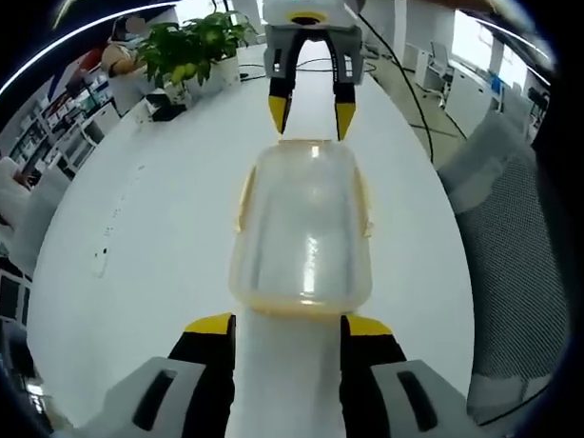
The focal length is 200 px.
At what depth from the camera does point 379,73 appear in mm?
2734

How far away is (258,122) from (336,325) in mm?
388

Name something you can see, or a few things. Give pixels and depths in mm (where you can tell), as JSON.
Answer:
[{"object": "white table", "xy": [130, 235], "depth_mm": 255}, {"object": "clear plastic food container", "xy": [306, 226]}, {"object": "grey mesh chair", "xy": [520, 245]}, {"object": "potted plant", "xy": [192, 49]}]

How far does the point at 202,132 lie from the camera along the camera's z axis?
390 millimetres

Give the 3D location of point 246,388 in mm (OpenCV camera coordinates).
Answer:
(-44, 168, 145)

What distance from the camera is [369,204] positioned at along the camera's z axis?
0.827 feet

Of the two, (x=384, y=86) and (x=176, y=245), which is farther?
(x=384, y=86)

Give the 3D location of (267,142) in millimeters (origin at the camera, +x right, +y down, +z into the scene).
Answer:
(-43, -136, 339)

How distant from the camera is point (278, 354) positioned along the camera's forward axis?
16.5cm

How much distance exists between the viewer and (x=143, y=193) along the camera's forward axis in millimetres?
304

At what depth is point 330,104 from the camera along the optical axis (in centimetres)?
41.2

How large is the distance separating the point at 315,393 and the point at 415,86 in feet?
13.378

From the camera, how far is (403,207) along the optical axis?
0.246 metres

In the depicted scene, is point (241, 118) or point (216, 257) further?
point (241, 118)

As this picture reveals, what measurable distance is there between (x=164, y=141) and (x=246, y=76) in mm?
408

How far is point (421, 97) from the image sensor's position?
2.204m

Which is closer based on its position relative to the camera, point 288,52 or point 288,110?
point 288,52

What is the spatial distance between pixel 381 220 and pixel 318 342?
0.163 m
